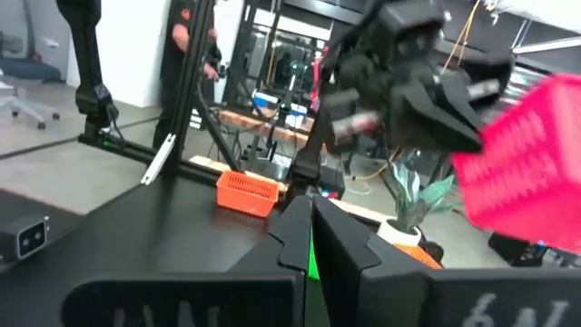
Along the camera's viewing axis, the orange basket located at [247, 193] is 27.9 inches out.
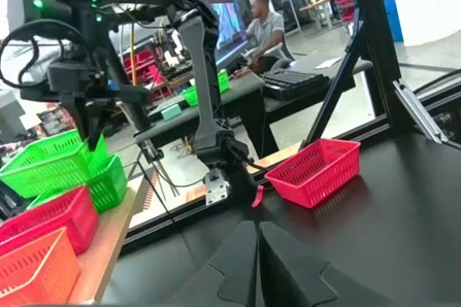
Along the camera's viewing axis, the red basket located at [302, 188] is 21.9 inches out.
